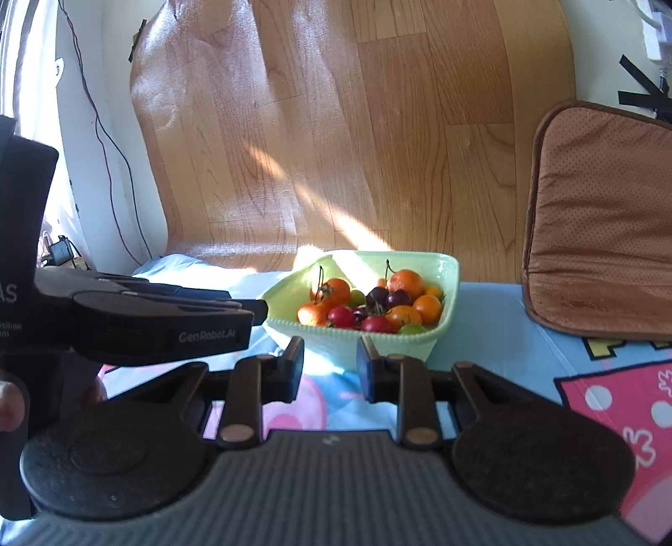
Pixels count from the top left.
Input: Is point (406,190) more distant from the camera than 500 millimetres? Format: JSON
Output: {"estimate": false}
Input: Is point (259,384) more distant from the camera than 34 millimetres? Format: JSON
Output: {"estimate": true}
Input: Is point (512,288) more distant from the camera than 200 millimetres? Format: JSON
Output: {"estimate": true}
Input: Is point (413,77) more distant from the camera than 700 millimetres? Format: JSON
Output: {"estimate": false}
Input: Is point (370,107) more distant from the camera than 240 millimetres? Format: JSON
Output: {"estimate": true}
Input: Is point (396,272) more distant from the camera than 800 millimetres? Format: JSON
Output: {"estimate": false}
